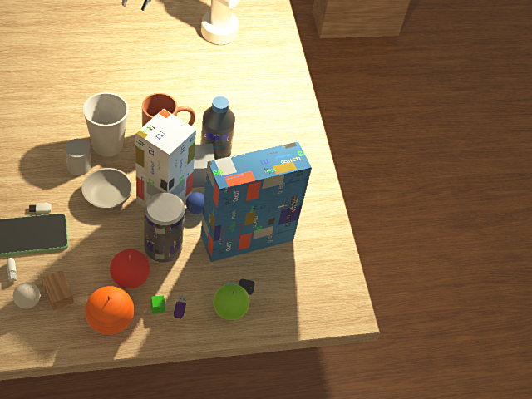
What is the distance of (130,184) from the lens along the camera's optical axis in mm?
1540

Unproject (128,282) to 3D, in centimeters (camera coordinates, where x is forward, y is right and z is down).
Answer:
(140.1, -22.6, 13.6)

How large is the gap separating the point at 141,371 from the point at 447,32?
5.833 ft

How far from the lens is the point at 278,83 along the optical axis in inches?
69.49

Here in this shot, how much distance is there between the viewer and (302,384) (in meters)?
2.31

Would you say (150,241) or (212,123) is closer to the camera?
(150,241)

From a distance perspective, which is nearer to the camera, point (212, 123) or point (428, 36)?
point (212, 123)

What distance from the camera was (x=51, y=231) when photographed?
58.26 inches

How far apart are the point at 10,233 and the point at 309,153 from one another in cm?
58.0

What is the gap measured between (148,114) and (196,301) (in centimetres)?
35.6

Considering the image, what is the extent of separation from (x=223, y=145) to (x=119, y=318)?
40.5cm

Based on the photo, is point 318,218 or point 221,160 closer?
point 221,160

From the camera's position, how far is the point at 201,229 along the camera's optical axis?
1.50 m

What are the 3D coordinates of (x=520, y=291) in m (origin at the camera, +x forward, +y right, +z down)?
(2.576, 0.770, 0.278)

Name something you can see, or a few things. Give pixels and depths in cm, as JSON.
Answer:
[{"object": "box", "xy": [253, 199], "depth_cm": 138.0}, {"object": "bowl", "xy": [107, 188], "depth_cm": 155.3}]

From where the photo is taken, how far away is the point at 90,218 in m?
1.51

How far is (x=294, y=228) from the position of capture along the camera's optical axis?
150.1 cm

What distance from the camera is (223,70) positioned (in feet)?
5.81
